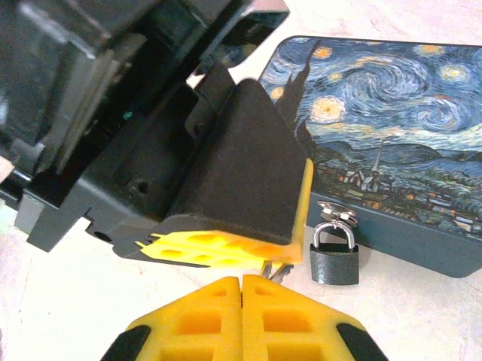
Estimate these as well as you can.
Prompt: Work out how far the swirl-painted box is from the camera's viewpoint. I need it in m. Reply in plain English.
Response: The depth is 0.179 m.

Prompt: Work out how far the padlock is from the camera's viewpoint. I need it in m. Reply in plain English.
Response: The depth is 0.196 m.

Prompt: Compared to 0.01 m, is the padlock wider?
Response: Yes

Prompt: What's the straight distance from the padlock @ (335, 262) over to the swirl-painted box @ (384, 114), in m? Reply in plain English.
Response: 0.100 m

